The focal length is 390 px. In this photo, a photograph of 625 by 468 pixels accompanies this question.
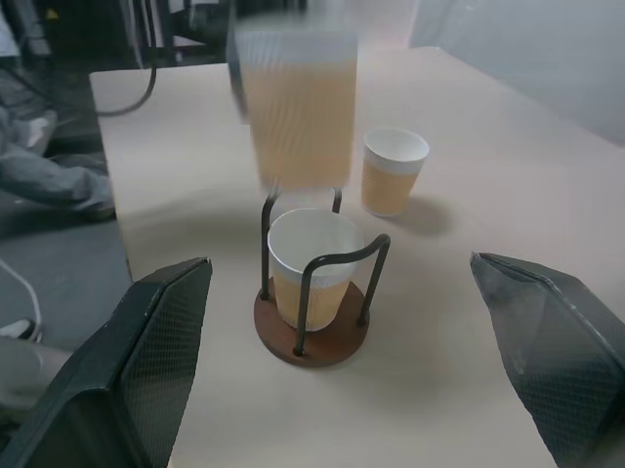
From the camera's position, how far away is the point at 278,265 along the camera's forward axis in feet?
0.873

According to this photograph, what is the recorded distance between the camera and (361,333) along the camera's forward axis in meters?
0.329

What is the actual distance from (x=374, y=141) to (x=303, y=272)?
0.761ft

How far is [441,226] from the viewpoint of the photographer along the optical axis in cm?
45.2

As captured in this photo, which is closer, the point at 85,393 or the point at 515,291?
the point at 85,393

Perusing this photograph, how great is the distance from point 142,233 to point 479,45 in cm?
83.8

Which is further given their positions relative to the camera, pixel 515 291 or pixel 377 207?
pixel 377 207

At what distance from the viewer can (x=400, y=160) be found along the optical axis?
1.367 ft

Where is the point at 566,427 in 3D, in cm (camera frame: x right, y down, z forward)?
(4.6, 3.5, 6.8)

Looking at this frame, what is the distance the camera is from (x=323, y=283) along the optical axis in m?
0.259

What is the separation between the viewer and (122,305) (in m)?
0.071

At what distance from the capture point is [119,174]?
0.477 m

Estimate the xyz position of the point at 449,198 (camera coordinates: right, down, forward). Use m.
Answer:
(0.182, -0.045, 0.490)

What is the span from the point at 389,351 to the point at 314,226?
13.1cm

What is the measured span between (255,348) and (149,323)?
0.868ft

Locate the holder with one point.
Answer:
(312, 336)

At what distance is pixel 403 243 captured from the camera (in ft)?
1.398

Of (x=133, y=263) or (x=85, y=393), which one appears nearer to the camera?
(x=85, y=393)
